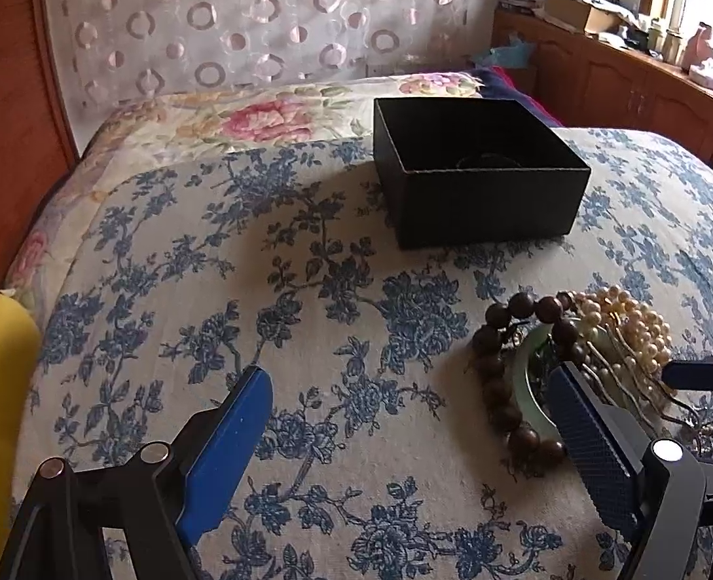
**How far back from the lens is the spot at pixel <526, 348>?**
174 mm

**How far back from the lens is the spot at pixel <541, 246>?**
251 mm

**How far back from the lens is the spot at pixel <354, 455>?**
163 mm

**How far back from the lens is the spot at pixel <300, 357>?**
199 mm

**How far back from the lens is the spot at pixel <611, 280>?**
224 mm

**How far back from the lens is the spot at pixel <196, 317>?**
219 mm

